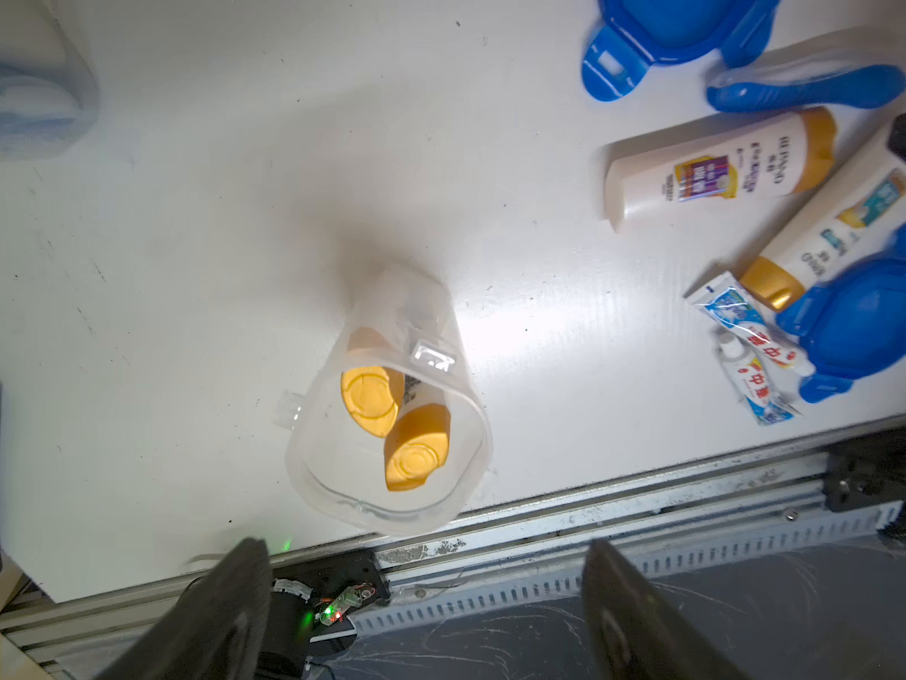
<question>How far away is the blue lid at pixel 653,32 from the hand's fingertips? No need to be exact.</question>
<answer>26 centimetres</answer>
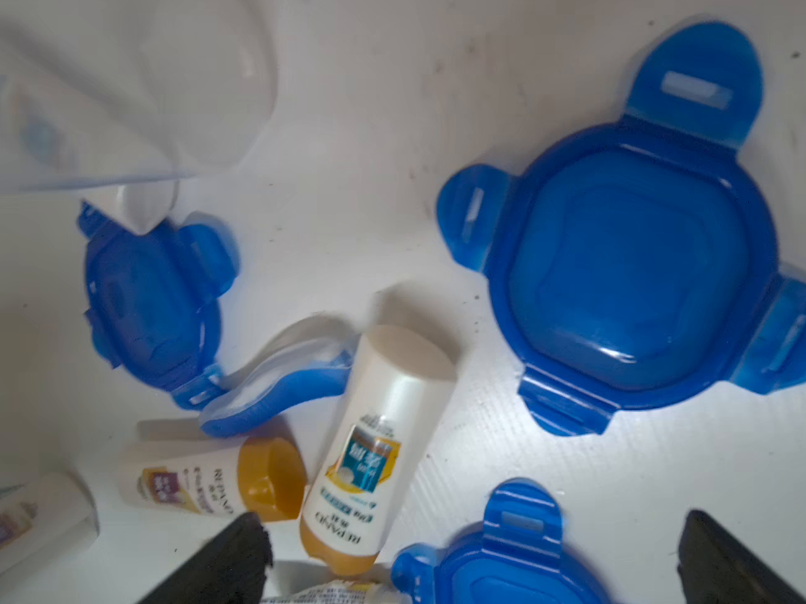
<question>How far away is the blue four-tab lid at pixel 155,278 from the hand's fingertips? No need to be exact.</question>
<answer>20 centimetres</answer>
